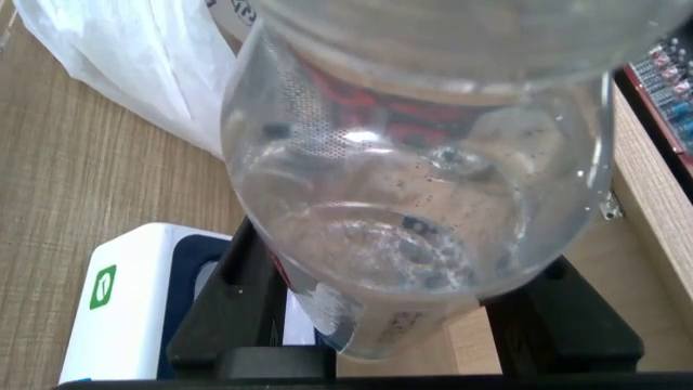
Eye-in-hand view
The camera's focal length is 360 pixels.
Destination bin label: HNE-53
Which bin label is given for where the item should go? The item should go to the bin labelled HNE-53.
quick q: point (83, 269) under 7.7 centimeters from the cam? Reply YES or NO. NO
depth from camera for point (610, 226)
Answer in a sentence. Measured from the camera, point (610, 226) is 29.0 centimeters away.
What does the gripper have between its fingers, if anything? A clear plastic container
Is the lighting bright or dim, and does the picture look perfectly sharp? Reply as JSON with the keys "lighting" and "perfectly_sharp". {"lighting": "bright", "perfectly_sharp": false}
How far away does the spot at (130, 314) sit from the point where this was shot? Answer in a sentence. From the lens, the spot at (130, 314) is about 14.0 centimeters away.
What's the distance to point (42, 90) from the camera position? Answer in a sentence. From the lens, point (42, 90) is about 18.8 centimeters away.
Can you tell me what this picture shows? A black gripper is at a clear, see-through container above a wood-grain surface, with a white plastic bag and a white and dark blue object with a green logo nearby.
